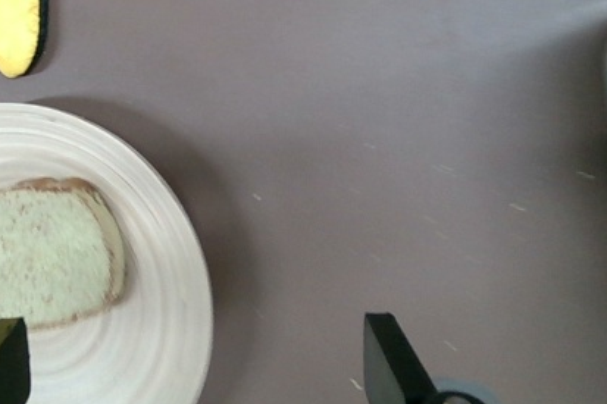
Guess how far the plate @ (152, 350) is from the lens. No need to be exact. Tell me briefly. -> Roughly 42 cm.
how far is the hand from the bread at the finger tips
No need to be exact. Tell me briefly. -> About 29 cm.
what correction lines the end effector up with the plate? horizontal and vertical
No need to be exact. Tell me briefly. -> Roughly 5 cm left and 14 cm down.
